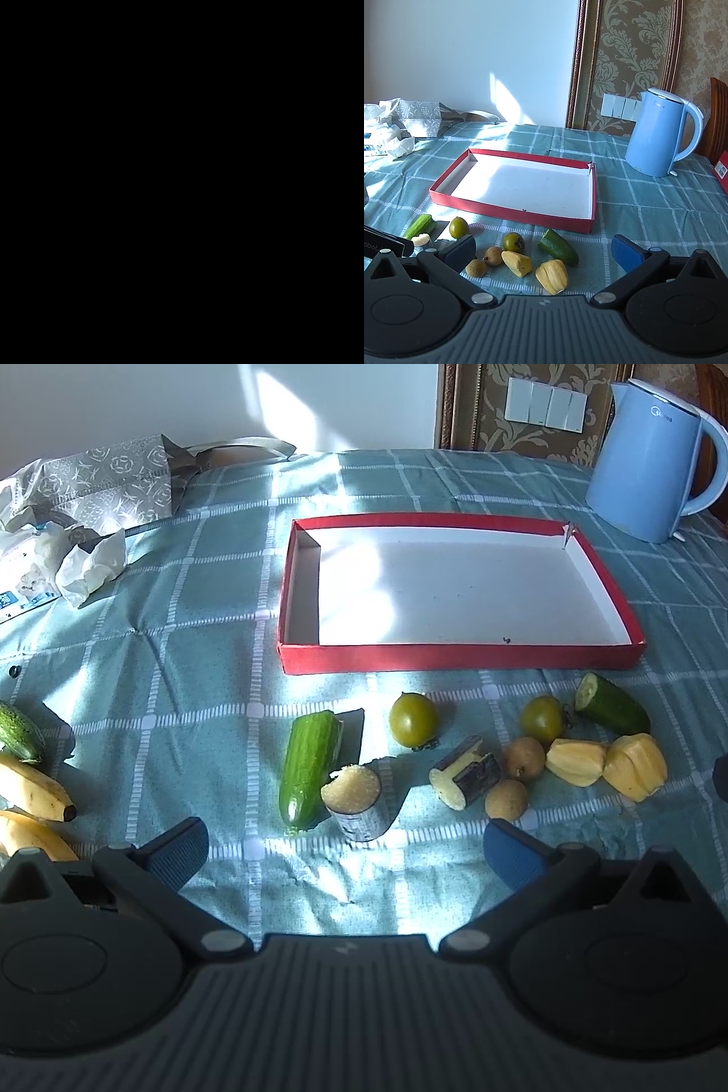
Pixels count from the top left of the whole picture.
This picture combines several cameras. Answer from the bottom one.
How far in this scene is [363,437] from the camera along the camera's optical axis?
0.671m

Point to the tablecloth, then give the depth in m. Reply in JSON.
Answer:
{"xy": [192, 633], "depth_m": 0.344}

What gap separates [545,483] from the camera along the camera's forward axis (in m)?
0.525

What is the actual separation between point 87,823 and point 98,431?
0.771 meters

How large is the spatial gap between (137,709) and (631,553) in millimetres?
604

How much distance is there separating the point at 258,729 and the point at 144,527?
37.5cm

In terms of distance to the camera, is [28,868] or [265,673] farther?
[265,673]

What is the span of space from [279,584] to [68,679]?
226 millimetres

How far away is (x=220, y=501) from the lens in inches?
18.71

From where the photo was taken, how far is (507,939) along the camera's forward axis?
2.45 inches

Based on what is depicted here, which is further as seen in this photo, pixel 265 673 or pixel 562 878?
pixel 265 673

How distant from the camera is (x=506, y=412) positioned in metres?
0.566

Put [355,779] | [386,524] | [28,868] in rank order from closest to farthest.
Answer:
[28,868]
[355,779]
[386,524]

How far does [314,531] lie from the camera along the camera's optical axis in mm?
400

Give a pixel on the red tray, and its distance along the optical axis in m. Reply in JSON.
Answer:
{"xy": [460, 656], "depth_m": 0.306}

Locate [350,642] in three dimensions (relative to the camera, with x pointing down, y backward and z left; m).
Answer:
(-0.069, -0.335, 0.011)

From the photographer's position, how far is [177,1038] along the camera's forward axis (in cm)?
3.8

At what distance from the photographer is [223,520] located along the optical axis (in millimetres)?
450

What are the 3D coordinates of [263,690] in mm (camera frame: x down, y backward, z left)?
(-29, -313, 77)
